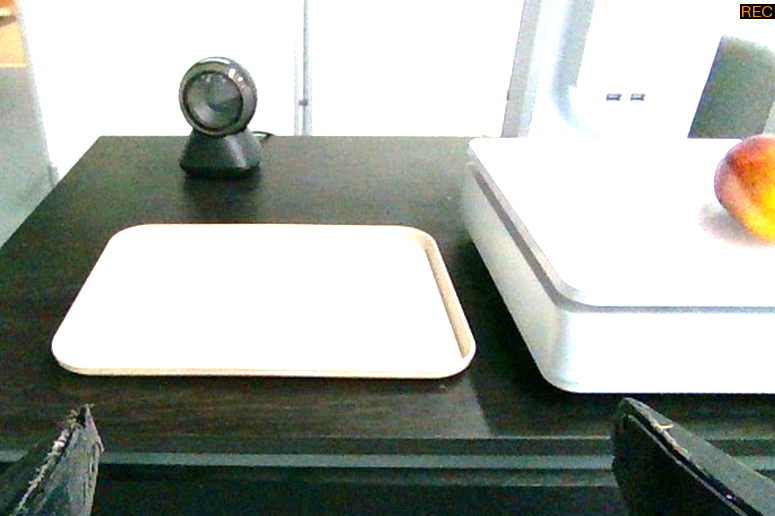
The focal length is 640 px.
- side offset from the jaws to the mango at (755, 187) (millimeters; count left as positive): -290
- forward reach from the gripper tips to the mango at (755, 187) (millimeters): 307
